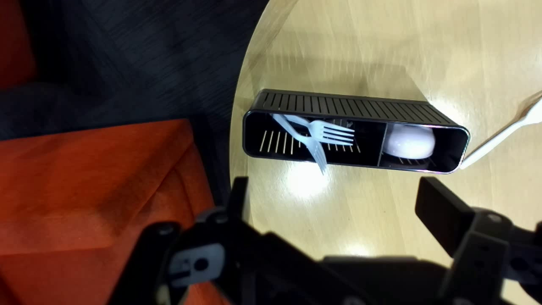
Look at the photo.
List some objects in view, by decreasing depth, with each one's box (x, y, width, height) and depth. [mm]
1. orange sofa: [0, 0, 213, 305]; 532 mm
2. white bowl: [383, 123, 52, 36]; 391 mm
3. white plastic fork: [272, 114, 55, 60]; 378 mm
4. white plastic fork: [285, 115, 69, 31]; 369 mm
5. black plastic basket: [243, 89, 227, 84]; 362 mm

